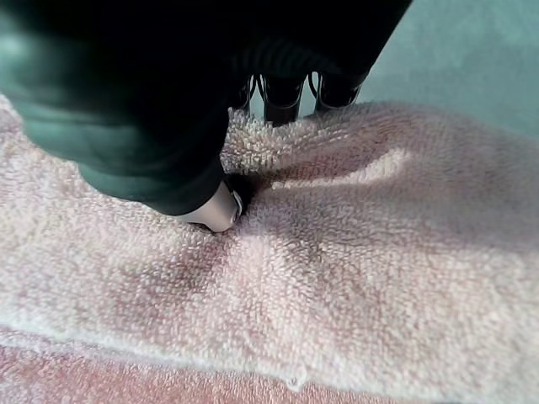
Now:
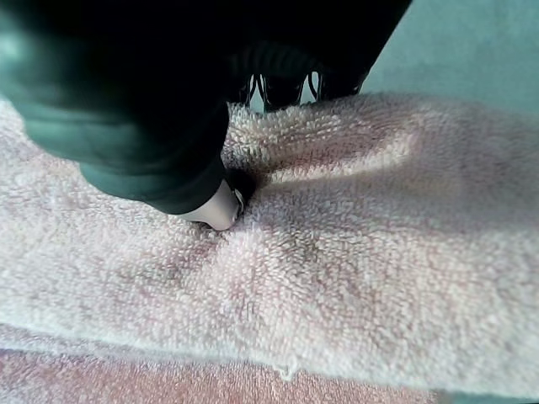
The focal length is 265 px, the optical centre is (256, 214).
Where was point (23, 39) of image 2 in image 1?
on the gripper
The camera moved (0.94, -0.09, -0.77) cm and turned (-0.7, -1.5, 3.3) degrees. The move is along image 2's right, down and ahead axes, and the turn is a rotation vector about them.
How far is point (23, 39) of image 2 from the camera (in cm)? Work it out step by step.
Same point in image 1: it moves with the camera, so can't triangulate
Estimated depth ≈ 3.9 cm
